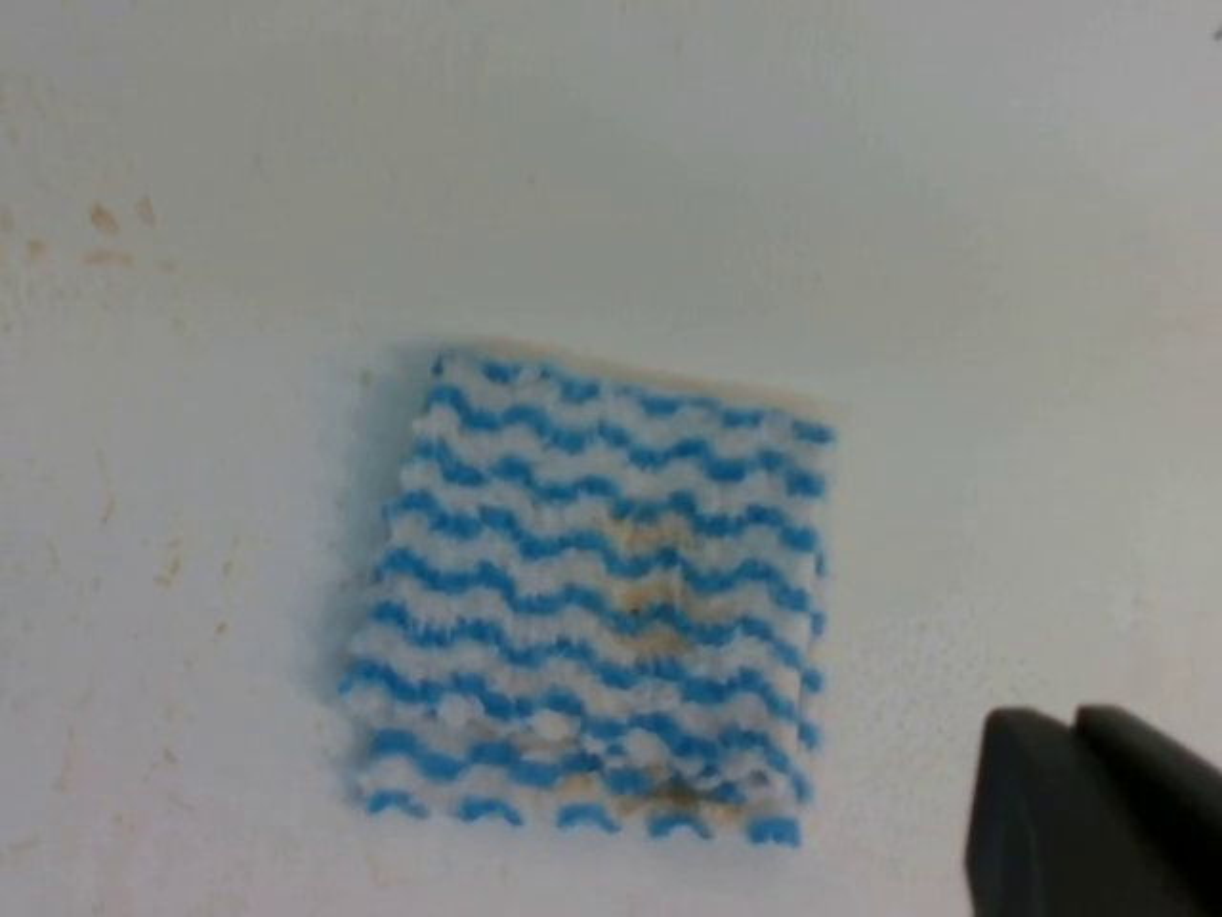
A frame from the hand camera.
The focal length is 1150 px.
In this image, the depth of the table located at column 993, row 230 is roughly 353 mm.
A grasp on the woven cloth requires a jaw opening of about 113 mm.
